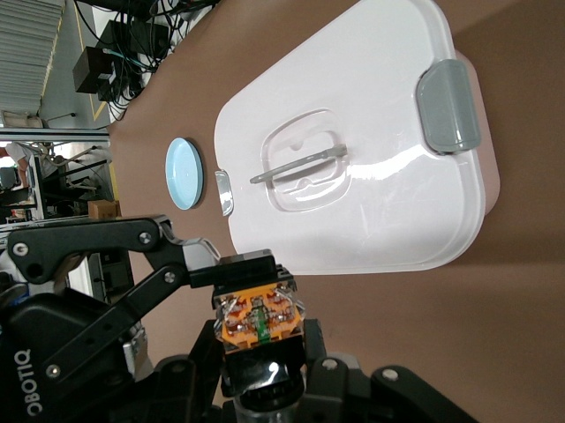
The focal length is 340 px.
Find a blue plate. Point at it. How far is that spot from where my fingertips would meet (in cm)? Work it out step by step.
Where the fingertips would meet: pixel (262, 337), depth ~ 16.4 cm
Blue plate: pixel (183, 163), depth ~ 89.4 cm
Ahead = object depth - fingertip depth = 89.4 - 16.4 = 73.0 cm
Right of the fingertips ~ -25.5 cm
Down from the fingertips ~ -18.9 cm
Distance = sqrt(ahead**2 + right**2 + down**2) = sqrt(73.0**2 + (-25.5)**2 + (-18.9)**2) = 79.6 cm
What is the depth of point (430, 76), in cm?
25.1
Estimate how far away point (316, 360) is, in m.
0.119
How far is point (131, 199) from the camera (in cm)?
125.5
